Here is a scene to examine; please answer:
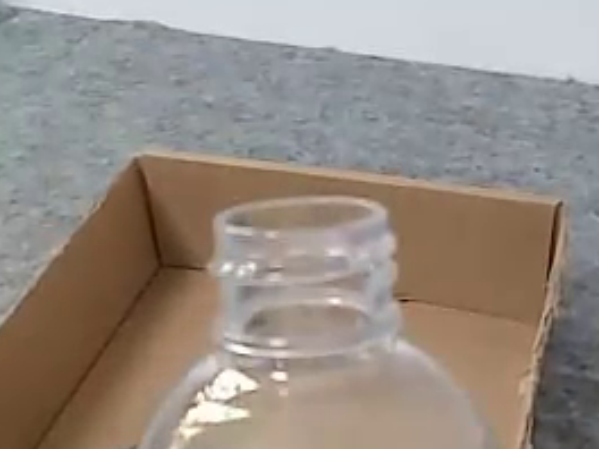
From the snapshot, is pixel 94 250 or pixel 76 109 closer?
pixel 94 250

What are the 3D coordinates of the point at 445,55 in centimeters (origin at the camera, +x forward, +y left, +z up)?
(52.1, -7.4, 8.5)

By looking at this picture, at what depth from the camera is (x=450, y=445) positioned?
0.375ft

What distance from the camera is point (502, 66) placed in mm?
511

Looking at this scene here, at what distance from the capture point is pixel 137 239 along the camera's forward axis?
0.39 meters

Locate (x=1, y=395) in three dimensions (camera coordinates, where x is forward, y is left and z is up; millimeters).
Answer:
(317, 91, -53)

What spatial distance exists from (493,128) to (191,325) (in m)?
0.18

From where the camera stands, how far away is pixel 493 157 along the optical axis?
0.45 meters

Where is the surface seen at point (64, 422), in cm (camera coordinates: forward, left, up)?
(34.3, 7.8, -6.7)

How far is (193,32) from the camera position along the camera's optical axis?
0.57m

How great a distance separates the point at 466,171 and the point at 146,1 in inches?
9.01

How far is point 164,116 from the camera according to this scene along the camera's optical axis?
50.3 cm

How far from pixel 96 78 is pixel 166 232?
6.80 inches

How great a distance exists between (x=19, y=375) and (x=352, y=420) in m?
0.23

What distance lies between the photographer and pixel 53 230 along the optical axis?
1.429 feet

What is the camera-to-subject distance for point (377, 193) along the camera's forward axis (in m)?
0.35

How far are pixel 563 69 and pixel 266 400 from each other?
41.7 cm

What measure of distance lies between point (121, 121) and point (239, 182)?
0.15 m

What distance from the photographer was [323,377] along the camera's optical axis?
4.53 inches
